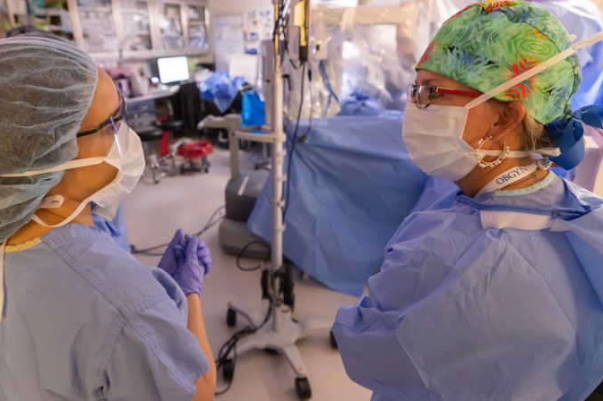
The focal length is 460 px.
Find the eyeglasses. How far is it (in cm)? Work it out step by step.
Position in the image: (432, 92)
Opposite edges: (407, 96), (482, 93)
Apparent span = sqrt((482 - 407)^2 + (96 - 93)^2) = 75 px
Physical span: about 12.9 cm
Distance = focal length * physical span / apparent span = 460 * 12.9 / 75 = 79.1 cm
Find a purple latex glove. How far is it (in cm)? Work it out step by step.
Position in the image: (189, 267)
Opposite edges: (188, 235), (189, 294)
Apparent span = sqrt((189 - 188)^2 + (294 - 235)^2) = 59 px
Physical span: about 11.6 cm
Distance = focal length * physical span / apparent span = 460 * 11.6 / 59 = 90.4 cm
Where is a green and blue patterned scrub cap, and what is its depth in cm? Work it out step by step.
Position in the image: (507, 55)
Opposite edges: (439, 29), (579, 82)
Apparent span = sqrt((579 - 439)^2 + (82 - 29)^2) = 150 px
Physical span: about 22.3 cm
Distance = focal length * physical span / apparent span = 460 * 22.3 / 150 = 68.4 cm
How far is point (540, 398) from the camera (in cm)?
66.4
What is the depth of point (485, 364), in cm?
67.3
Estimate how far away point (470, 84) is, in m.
0.715
